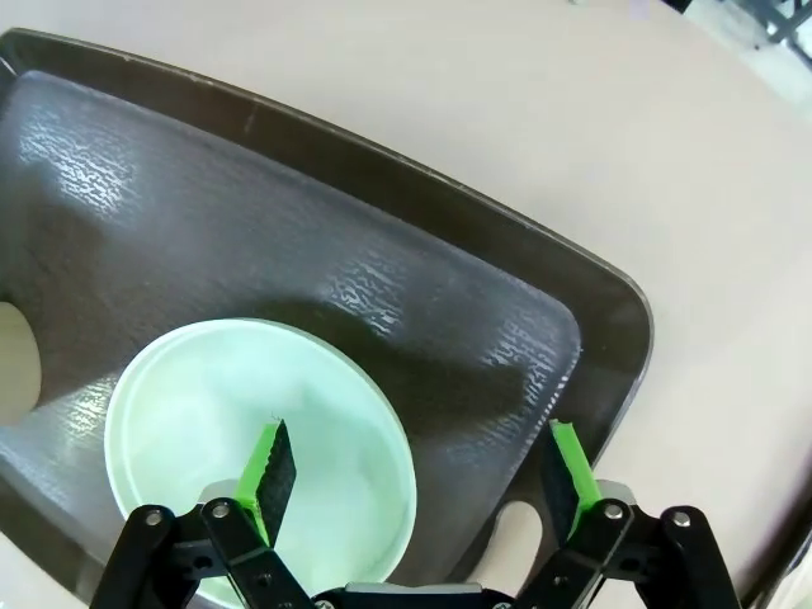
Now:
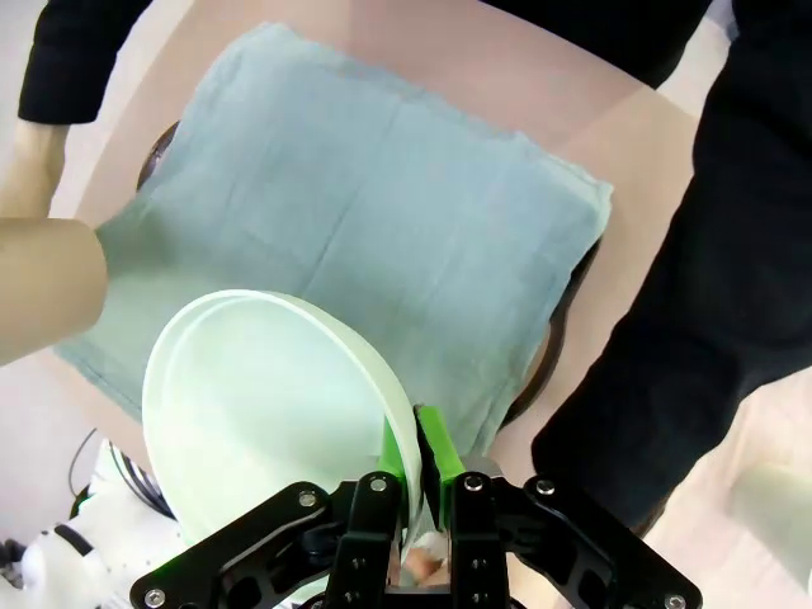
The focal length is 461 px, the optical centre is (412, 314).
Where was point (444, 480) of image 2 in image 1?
on the gripper
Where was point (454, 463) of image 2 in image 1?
on the gripper
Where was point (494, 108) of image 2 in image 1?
[422, 68]
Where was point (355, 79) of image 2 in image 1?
[159, 43]
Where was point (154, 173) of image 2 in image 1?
out of view
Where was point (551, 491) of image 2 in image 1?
on the gripper
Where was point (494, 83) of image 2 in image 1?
[422, 18]
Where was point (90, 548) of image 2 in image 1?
out of view
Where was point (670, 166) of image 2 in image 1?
[753, 183]
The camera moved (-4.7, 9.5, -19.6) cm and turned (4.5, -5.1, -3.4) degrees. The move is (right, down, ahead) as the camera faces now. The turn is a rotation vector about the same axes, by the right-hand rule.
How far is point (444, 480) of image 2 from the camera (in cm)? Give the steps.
Match in image 1: it moves with the camera, so can't triangulate
Depth by eye ≈ 11.0 cm
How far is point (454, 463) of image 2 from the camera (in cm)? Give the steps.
Match in image 1: it moves with the camera, so can't triangulate
Depth by eye ≈ 11.8 cm
